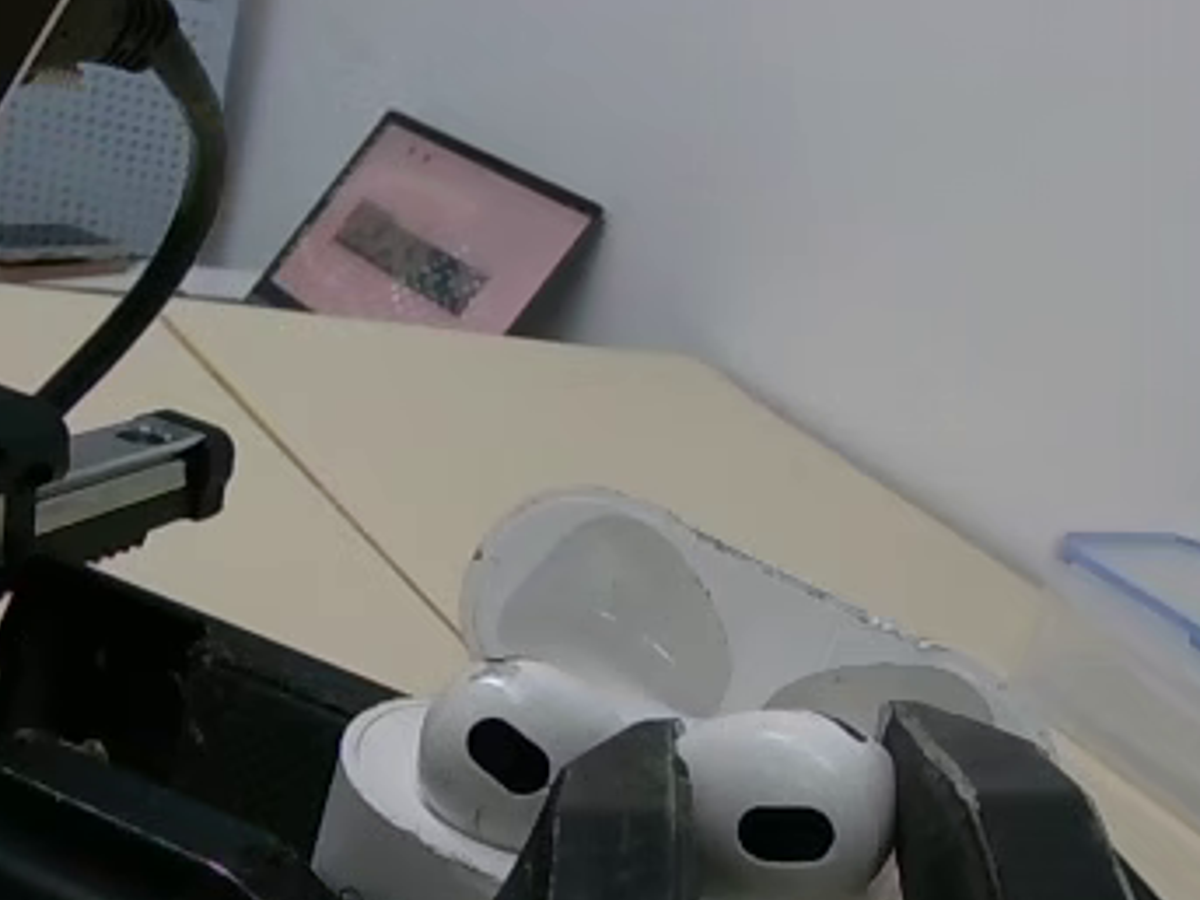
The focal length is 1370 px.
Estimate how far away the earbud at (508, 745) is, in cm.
10.5
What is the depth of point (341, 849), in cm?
10.5
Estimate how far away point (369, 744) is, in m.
0.11
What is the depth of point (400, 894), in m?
0.10
